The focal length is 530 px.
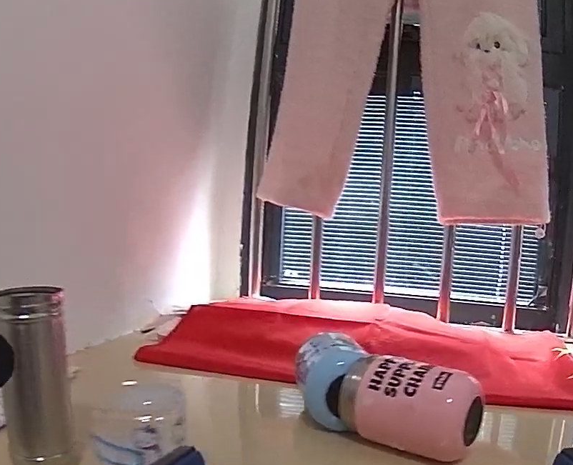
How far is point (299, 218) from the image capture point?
1155 mm

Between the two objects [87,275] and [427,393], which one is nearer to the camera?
[427,393]

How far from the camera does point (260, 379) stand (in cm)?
65.9

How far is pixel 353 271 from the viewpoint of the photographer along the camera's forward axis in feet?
3.555

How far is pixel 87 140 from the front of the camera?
773 millimetres

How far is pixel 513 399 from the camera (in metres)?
0.564

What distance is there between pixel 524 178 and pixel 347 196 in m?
0.363

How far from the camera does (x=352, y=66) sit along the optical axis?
95.7 cm

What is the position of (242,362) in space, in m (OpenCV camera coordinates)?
(-0.061, 0.171, 0.692)

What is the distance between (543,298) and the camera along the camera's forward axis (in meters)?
0.992

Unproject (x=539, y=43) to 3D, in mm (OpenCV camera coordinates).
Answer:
(440, -366, 852)

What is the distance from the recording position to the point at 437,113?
91.9 cm

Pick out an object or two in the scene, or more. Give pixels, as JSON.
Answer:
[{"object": "red cloth", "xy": [379, 347]}]

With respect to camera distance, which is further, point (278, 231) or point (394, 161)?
point (278, 231)

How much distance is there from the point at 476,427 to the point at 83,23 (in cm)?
74.9

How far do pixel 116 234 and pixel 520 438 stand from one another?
0.691 metres

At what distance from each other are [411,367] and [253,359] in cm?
31.3

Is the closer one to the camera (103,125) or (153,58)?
(103,125)
